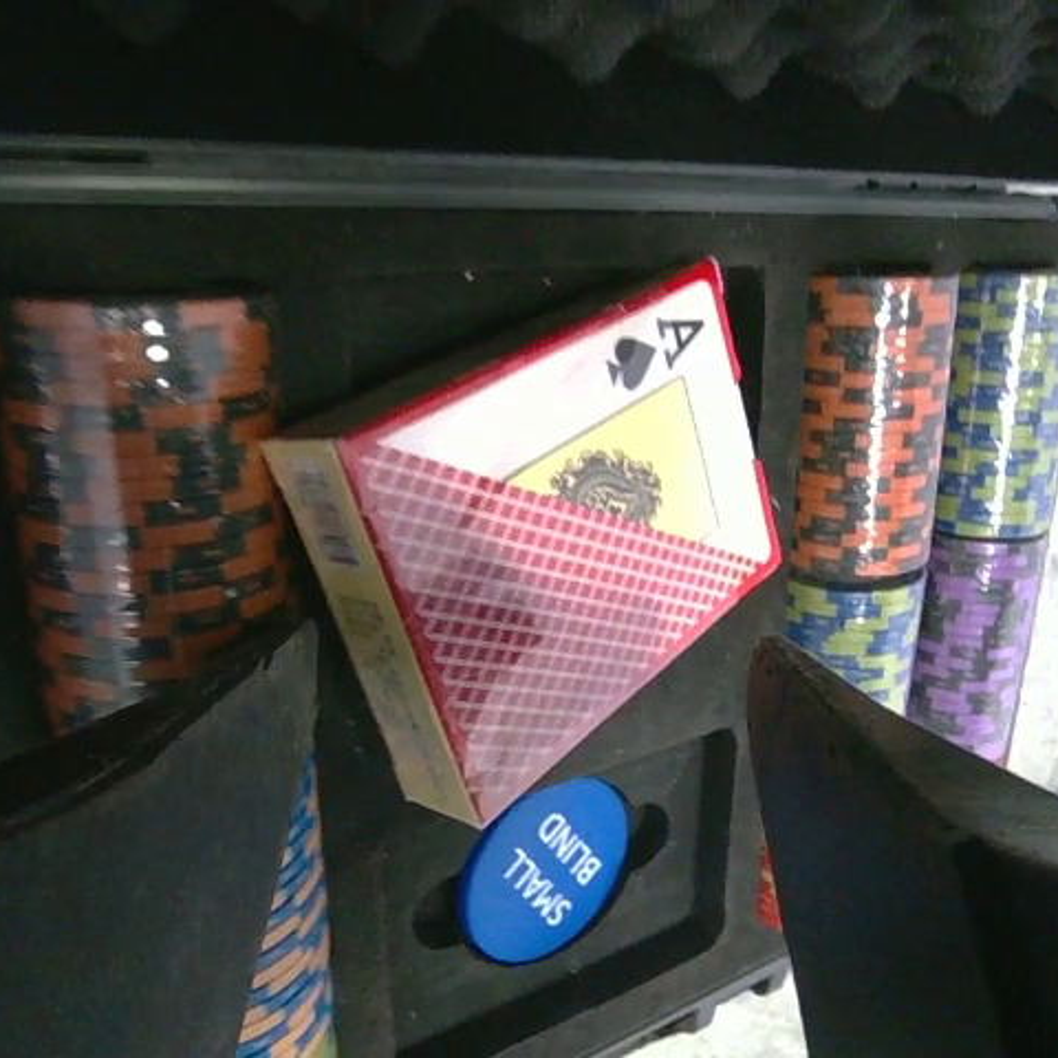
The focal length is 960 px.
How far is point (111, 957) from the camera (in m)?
0.083
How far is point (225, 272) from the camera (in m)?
0.141
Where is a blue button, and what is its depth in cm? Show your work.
Location: (541, 876)
Edges: (472, 943), (620, 795)
Apparent size = sqrt((620 - 472)^2 + (943 - 795)^2) = 209 px
Actual size ≈ 4.9 cm
Distance from the camera = focal length * actual size / apparent size = 960 * 4.9 / 209 = 22.5 cm
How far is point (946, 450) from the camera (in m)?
0.243
